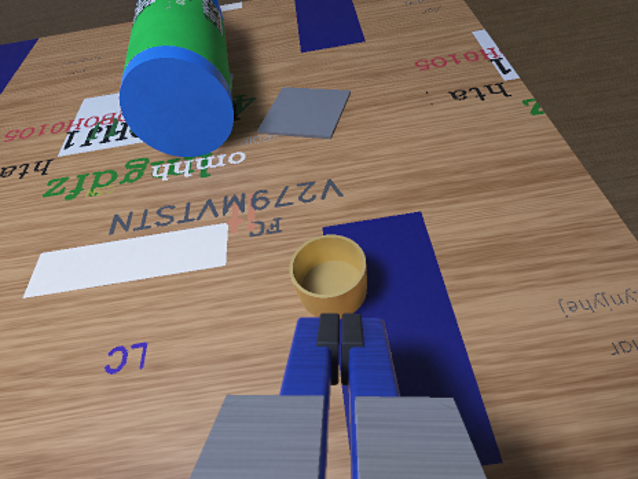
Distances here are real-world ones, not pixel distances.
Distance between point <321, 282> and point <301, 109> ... 16 centimetres
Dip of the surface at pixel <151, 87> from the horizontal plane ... 90°
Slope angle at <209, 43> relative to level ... 57°
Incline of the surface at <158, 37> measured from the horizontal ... 3°
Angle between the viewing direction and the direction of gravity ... 41°
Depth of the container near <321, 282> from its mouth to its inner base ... 2 centimetres
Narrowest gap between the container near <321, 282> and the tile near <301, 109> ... 11 centimetres
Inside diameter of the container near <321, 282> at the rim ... 3 centimetres
